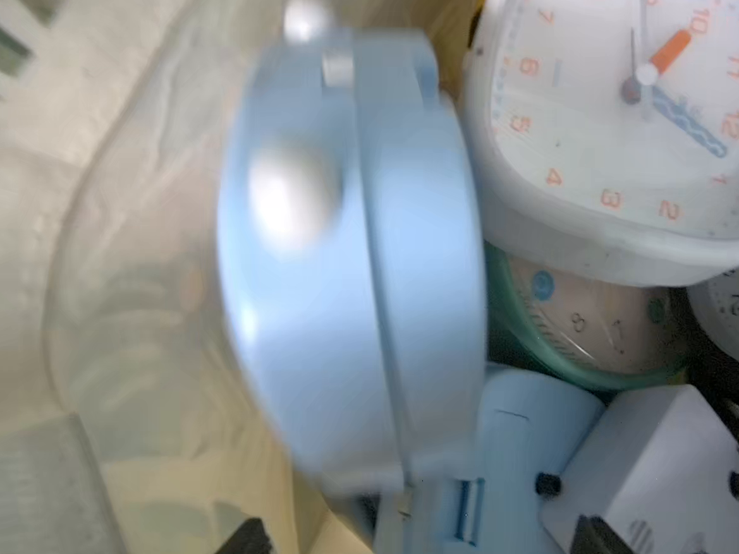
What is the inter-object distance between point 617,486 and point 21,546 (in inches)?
5.28

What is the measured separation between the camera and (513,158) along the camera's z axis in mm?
107

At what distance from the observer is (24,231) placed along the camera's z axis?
0.305 ft

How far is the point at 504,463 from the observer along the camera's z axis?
4.68 inches

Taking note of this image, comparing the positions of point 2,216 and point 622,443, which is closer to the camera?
point 2,216

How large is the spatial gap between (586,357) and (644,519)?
5.0cm

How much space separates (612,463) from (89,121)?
15.0 cm

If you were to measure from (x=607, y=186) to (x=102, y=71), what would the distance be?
0.115 meters

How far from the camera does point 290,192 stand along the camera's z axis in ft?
0.220

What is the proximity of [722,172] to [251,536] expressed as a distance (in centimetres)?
13.8

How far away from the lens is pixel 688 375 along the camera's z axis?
13.0cm

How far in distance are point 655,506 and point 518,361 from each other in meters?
0.056

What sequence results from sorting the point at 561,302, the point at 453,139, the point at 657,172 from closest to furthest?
1. the point at 453,139
2. the point at 657,172
3. the point at 561,302

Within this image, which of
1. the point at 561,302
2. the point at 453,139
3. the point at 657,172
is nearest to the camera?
the point at 453,139

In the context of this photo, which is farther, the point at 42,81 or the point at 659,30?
the point at 659,30

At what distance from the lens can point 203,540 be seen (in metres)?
0.116

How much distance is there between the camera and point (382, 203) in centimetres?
7.3

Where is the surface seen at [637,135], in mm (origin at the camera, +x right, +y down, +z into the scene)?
(70, -34, 106)

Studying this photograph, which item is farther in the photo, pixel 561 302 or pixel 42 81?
pixel 561 302

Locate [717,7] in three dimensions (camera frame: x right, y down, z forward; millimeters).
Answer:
(96, -69, 111)

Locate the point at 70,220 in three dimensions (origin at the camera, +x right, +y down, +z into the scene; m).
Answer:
(-0.063, -0.011, 0.099)

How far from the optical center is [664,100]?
108 millimetres

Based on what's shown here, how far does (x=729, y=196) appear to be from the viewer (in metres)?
0.100
